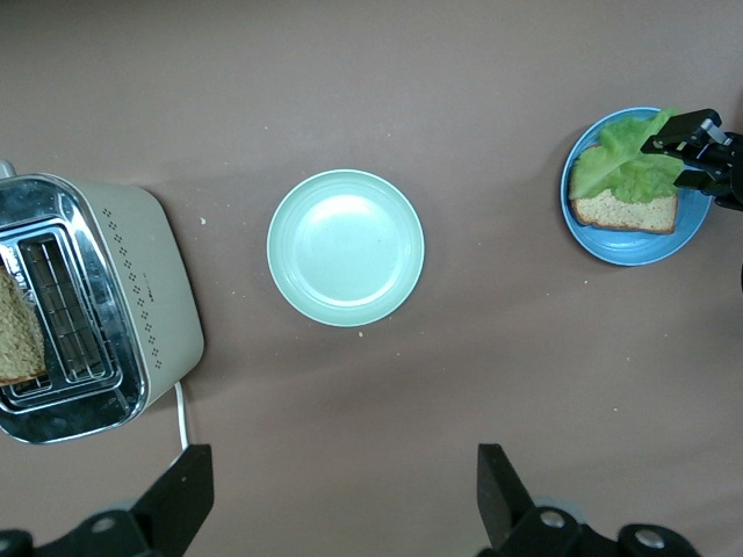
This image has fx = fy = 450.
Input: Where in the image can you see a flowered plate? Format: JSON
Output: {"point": null}
